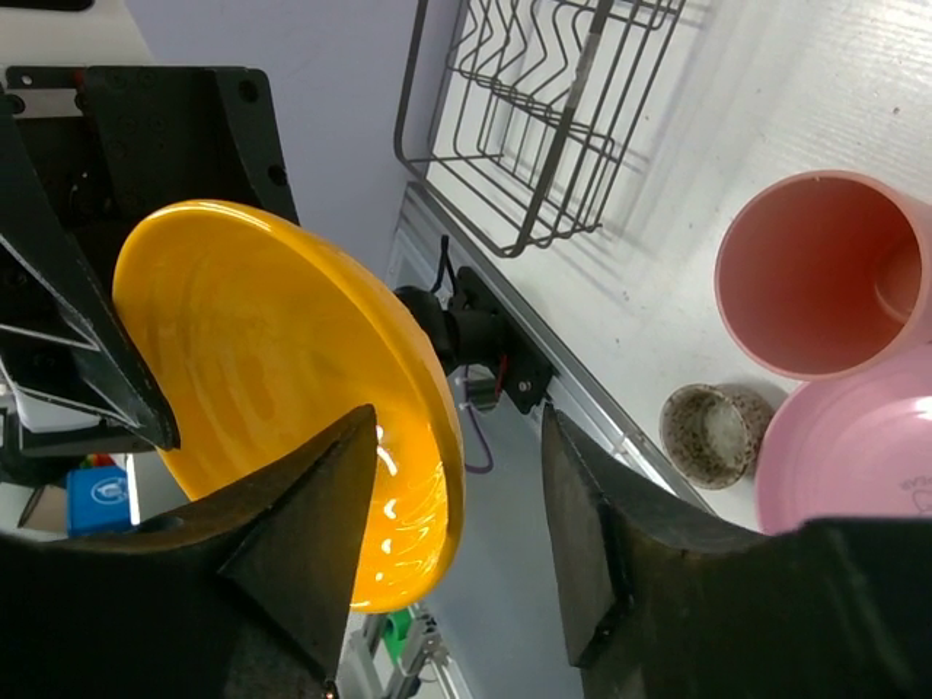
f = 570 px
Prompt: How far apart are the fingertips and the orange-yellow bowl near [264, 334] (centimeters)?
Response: 8cm

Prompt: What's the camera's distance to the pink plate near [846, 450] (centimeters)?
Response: 34cm

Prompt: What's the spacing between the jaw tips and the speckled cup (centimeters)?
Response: 33cm

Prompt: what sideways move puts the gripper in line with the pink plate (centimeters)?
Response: right: 23cm

